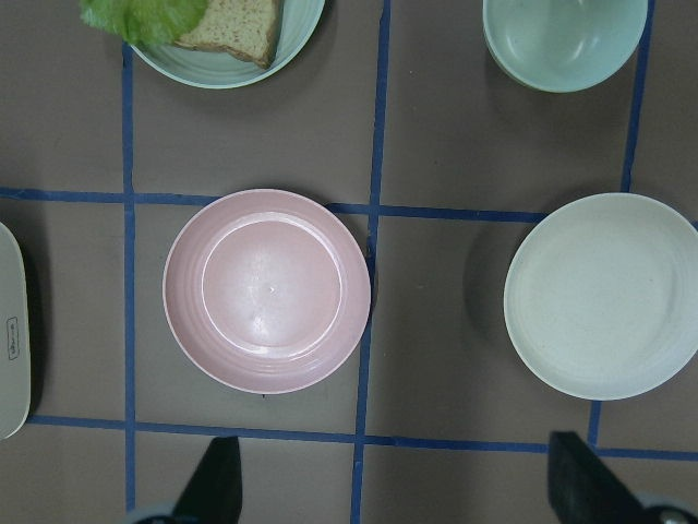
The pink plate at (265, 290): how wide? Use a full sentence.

The breadth of the pink plate at (265, 290) is about 20.3 centimetres.

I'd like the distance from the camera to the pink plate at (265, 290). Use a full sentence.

The distance between the lens and the pink plate at (265, 290) is 51.1 centimetres.

